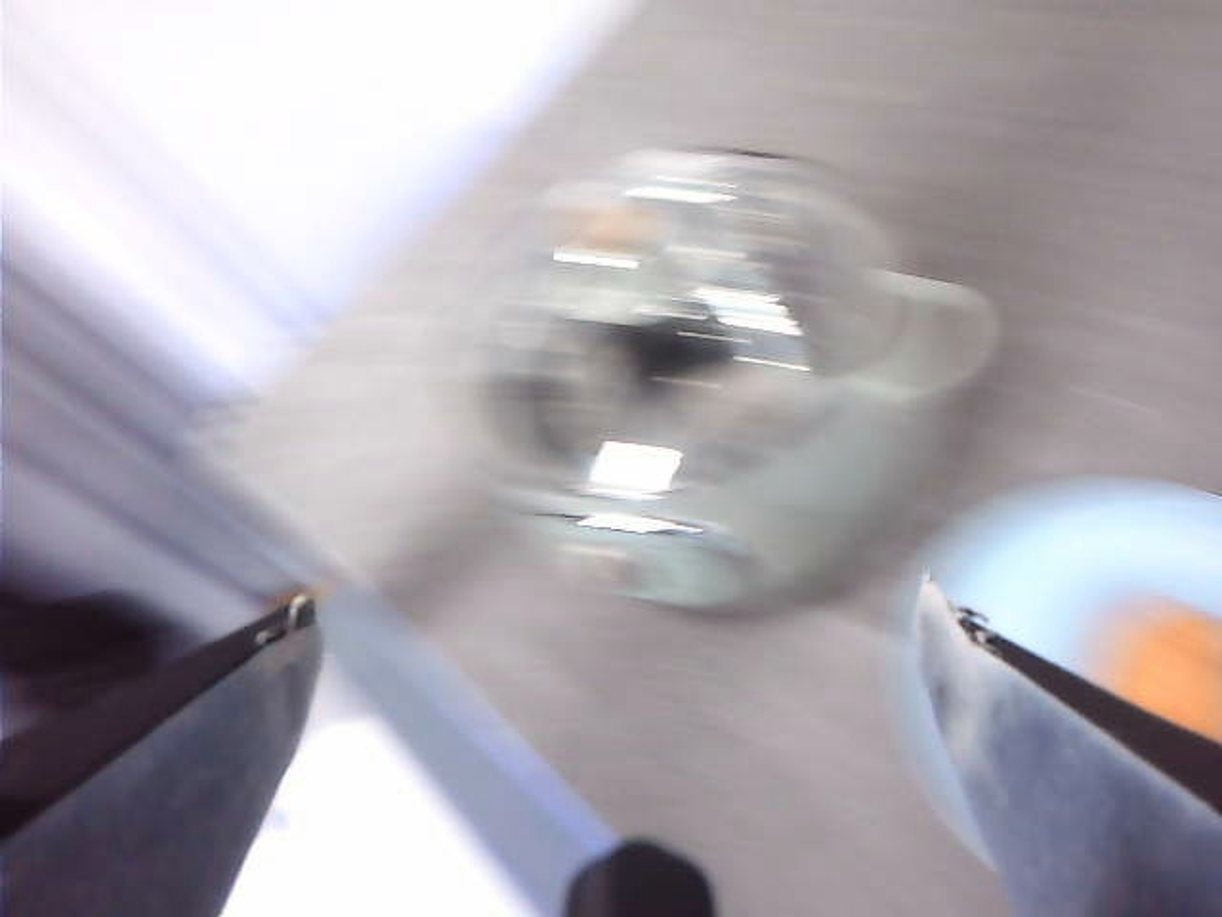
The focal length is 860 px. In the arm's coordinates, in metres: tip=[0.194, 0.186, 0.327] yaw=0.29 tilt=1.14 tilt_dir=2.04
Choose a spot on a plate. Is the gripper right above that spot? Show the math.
Plate: pixel (1070, 575)
Spot straight below the gripper: below the picture
Gap right in the picture ≈ 0.119 m
Gap up in the picture ≈ 0.170 m
Picture right, in the arm's axes = (cos(yaw), sin(yaw)) = (cos(0.29), sin(0.29)) = (0.958, 0.286)
Picture up, in the arm's axes = (-sin(yaw), cos(yaw)) = (-0.286, 0.958)
Move = gap right × picture right + gap up × picture up = 0.119 × (0.958, 0.286) + 0.170 × (-0.286, 0.958) = (0.065, 0.197) m
New position = tip + move = (0.194, 0.186) + (0.065, 0.197) = (0.259, 0.383) m
Length of the move = √(0.065² + 0.197²) = 0.207 m
Lined up (within 0.02 m)? 0.207 ≥ 0.02, so no
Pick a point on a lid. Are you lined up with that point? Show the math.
Lid: pixel (678, 344)
Spot straight below the gripper: below the picture
Gap right in the picture ≈ -0.057 m
Gap up in the picture ≈ 0.360 m
Picture right, in the arm's axes = (cos(yaw), sin(yaw)) = (cos(0.29), sin(0.29)) = (0.958, 0.286)
Picture up, in the arm's axes = (-sin(yaw), cos(yaw)) = (-0.286, 0.958)
Move = gap right × picture right + gap up × picture up = -0.057 × (0.958, 0.286) + 0.360 × (-0.286, 0.958) = (-0.158, 0.329) m
New position = tip + move = (0.194, 0.186) + (-0.158, 0.329) = (0.036, 0.515) m
Length of the move = √((-0.158)² + 0.329²) = 0.365 m
Lined up (within 0.02 m)? 0.365 ≥ 0.02, so no
